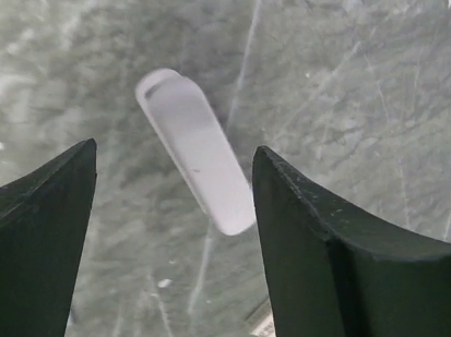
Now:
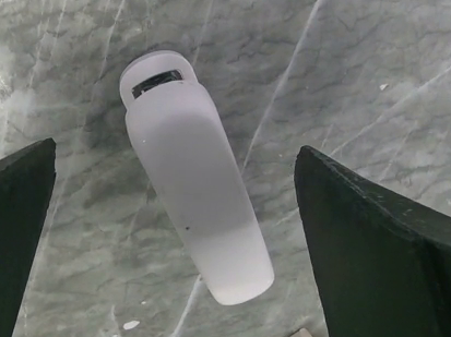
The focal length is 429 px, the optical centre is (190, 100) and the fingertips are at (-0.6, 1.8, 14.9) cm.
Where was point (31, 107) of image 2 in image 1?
[80, 118]
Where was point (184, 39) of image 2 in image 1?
[172, 60]
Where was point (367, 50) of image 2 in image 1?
[291, 52]
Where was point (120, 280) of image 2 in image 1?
[152, 245]
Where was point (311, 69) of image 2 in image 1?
[258, 69]
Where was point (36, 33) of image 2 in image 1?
[79, 68]
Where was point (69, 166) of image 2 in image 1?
[107, 158]
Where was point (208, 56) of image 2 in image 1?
[188, 69]
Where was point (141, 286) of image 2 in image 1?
[168, 248]
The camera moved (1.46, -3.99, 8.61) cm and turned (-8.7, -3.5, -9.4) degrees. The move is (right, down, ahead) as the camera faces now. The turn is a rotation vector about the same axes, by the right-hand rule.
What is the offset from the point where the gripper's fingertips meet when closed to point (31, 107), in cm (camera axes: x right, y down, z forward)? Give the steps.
Same point in image 1: (80, 118)
Lens distortion: small
Corrected for the turn = (80, 118) rotated by (8.7, 3.5, 9.4) degrees = (111, 37)
Disparity in x = 111 − 31 = 80 px
Pixels from centre = 111 − 190 = -79 px
Depth = (focal length × move right − pixels from centre × move ahead) / disparity = (429 × 1.46 − (-79) × 8.61) / 80 = (626.34 − (-680.19)) / 80 = 1306.53 / 80 = 16.3 cm
Right of the camera = (x − centre x) × depth / focal length = (31 − 190) × 16.3 / 429 = -6.0 cm
Down from the camera = (y − centre y) × depth / focal length = (107 − 100) × 16.3 / 429 = 0.3 cm
Offset = (right, down, depth) − fingertips = (-6.0, 0.3, 16.3) − (-0.6, 1.8, 14.9) = (-5.4, -1.5, 1.4) cm
Is that point where the fingertips would close? no
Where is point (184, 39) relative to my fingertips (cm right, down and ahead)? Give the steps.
Same point in image 1: (172, 60)
Lens distortion: small
Corrected for the turn = (172, 60) rotated by (8.7, 3.5, 9.4) degrees = (210, -7)
Disparity in y = -7 − 39 = -46 px
Pixels from centre = -7 − 100 = -107 px
Depth = (focal length × move down − pixels from centre × move ahead) / disparity = (429 × (-3.99) − (-107) × 8.61) / (-46) = (-1711.71 − (-921.27)) / (-46) = -790.44 / (-46) = 17.2 cm
Right of the camera = (x − centre x) × depth / focal length = (184 − 190) × 17.2 / 429 = -0.2 cm
Down from the camera = (y − centre y) × depth / focal length = (39 − 100) × 17.2 / 429 = -2.4 cm
Offset = (right, down, depth) − fingertips = (-0.2, -2.4, 17.2) − (-0.6, 1.8, 14.9) = (0.4, -4.2, 2.3) cm
Is that point where the fingertips would close? no
